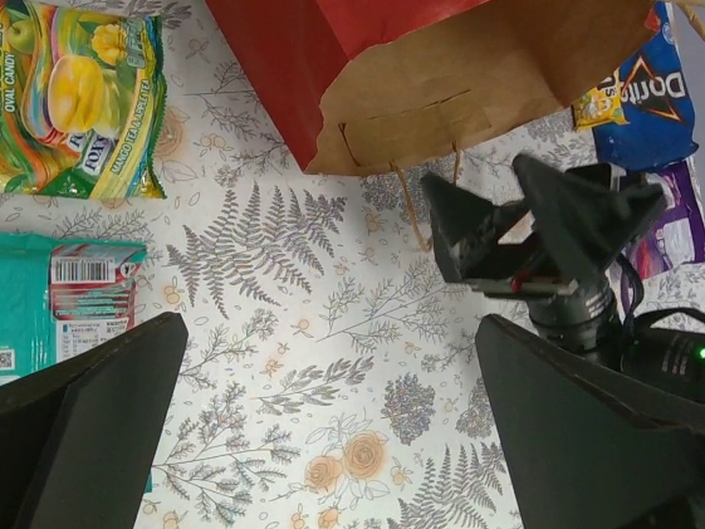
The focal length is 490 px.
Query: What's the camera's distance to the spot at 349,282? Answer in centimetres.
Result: 42.6 cm
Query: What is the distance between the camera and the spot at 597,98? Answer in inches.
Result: 22.3 in
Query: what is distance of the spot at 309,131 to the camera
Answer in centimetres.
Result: 32.1 cm
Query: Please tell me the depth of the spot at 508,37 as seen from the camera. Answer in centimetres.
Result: 45.4 cm
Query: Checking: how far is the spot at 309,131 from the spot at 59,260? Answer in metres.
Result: 0.178 m
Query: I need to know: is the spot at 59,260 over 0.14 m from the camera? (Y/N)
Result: Y
